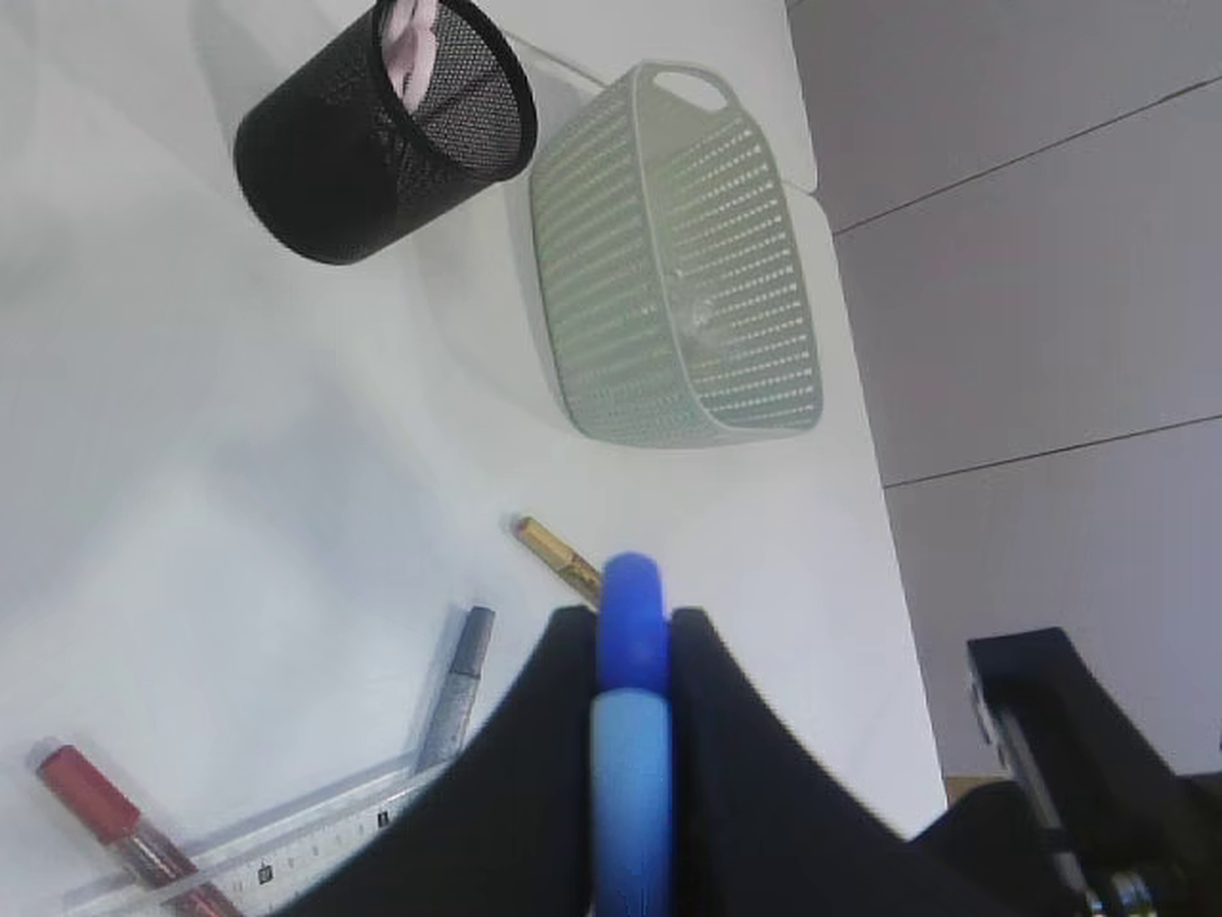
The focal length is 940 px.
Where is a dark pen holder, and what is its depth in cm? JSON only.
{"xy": [340, 172], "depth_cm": 37.3}
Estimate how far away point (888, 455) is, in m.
1.38
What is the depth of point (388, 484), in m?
0.42
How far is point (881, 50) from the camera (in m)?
1.38
